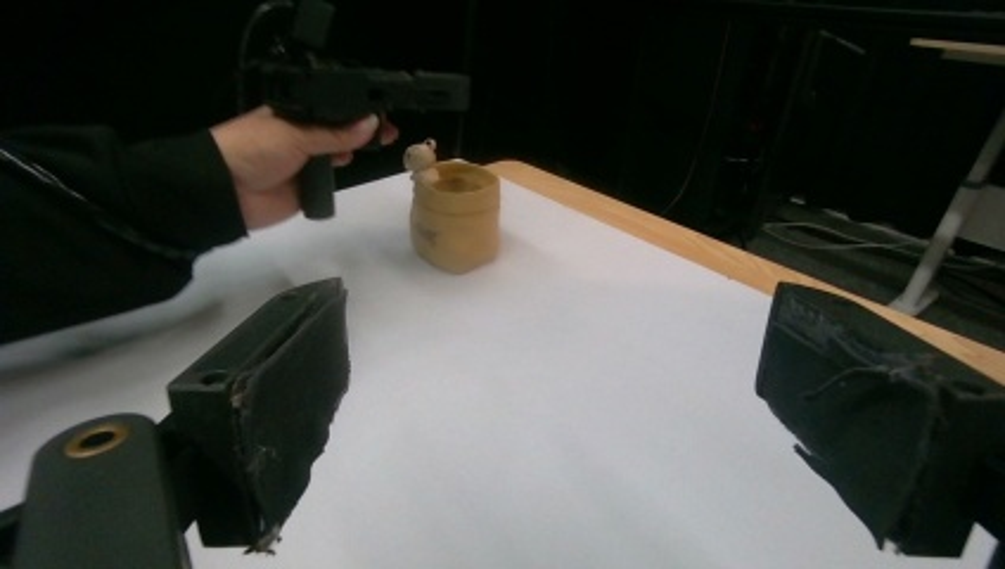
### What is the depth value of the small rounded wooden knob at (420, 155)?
16.9 inches

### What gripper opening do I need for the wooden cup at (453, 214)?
3.0 inches

